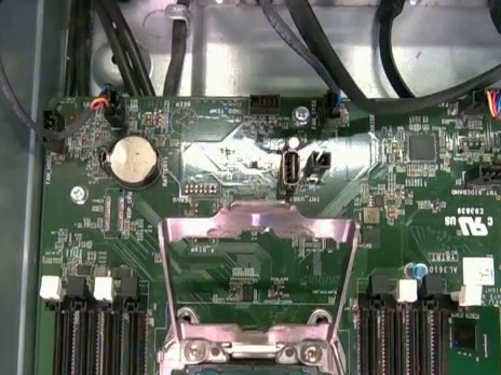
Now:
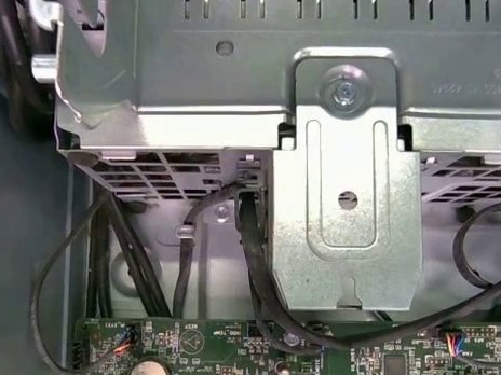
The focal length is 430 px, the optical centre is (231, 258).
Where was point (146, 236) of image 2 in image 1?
[133, 25]
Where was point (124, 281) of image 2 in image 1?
[107, 70]
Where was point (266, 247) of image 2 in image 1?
out of view
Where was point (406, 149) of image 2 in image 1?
out of view
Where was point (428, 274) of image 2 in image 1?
[458, 61]
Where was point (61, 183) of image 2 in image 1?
out of view
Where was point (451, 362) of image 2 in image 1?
[488, 144]
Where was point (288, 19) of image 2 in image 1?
out of view
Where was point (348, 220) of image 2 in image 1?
out of view
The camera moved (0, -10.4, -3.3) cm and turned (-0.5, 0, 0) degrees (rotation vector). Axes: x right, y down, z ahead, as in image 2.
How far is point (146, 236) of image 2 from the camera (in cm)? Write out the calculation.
In image 1: (133, 25)
Lens distortion: small
With the camera's turn undone = (133, 25) rotated by (0.5, 0, 0) degrees = (133, 20)
Parallax in y = 20 - 236 = -216 px
Pixels from centre = 20 - 258 = -238 px
Depth = (focal length * move down - pixels from centre * move ahead) / parallax = (430 * (-10.4) - (-238) * (-3.3)) / (-216) = (-4472 - 785.4) / (-216) = -5257.4 / (-216) = 24.3 cm
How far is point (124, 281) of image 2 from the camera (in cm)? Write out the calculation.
In image 1: (107, 70)
Lens distortion: small
With the camera's turn undone = (107, 70) rotated by (0.5, 0, 0) degrees = (107, 66)
Parallax in y = 66 - 281 = -215 px
Pixels from centre = 66 - 258 = -192 px
Depth = (focal length * move down - pixels from centre * move ahead) / parallax = (430 * (-10.4) - (-192) * (-3.3)) / (-215) = (-4472 - 633.6) / (-215) = -5105.6 / (-215) = 23.7 cm
